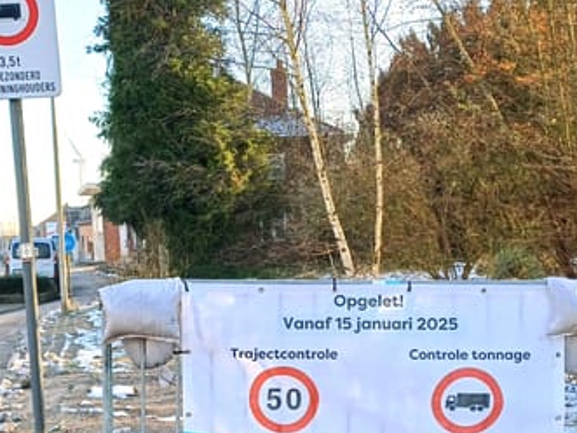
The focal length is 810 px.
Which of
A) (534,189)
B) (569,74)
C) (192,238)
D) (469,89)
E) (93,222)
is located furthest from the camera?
(93,222)

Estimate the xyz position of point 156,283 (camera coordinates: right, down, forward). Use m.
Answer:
(-0.68, 0.35, 4.10)

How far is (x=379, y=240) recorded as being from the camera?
1408cm

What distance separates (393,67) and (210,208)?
398 inches

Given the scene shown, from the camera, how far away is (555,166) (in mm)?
9256

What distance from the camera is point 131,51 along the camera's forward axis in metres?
23.6

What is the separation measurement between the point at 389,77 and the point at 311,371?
11670 mm

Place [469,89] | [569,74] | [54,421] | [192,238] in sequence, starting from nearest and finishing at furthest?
1. [54,421]
2. [569,74]
3. [469,89]
4. [192,238]

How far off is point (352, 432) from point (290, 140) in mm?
16617

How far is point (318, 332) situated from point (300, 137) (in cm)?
1488

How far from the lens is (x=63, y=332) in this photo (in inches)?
553

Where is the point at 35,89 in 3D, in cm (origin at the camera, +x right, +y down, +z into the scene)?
(-194, -97, 606)

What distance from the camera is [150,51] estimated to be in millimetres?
22179

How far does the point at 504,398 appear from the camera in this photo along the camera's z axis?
416cm

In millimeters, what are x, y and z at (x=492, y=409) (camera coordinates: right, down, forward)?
(1011, 969, 4157)

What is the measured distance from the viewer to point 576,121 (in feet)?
30.8

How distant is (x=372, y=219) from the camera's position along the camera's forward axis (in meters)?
15.4

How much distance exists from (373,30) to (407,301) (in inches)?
406

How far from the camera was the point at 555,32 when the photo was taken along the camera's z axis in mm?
9759

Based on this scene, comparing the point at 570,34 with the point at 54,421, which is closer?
the point at 54,421

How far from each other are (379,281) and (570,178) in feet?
20.9

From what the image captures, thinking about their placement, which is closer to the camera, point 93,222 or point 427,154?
point 427,154

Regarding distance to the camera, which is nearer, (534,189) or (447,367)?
(447,367)
